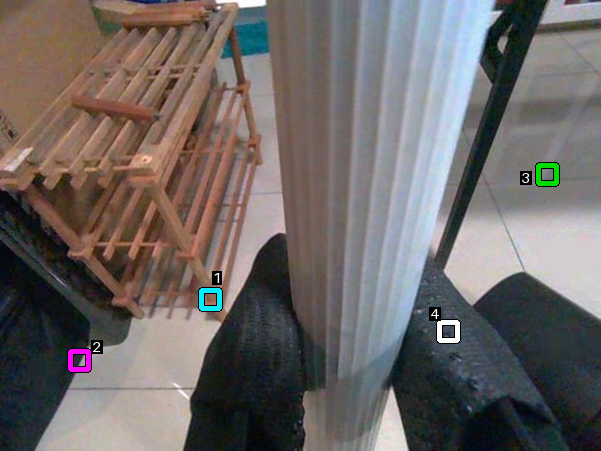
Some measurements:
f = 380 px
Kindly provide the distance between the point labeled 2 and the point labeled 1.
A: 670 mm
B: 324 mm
B
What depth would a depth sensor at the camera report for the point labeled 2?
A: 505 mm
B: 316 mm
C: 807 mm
C
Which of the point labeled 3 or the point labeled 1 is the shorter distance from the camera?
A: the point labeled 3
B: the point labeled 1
B
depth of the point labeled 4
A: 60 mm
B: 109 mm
A
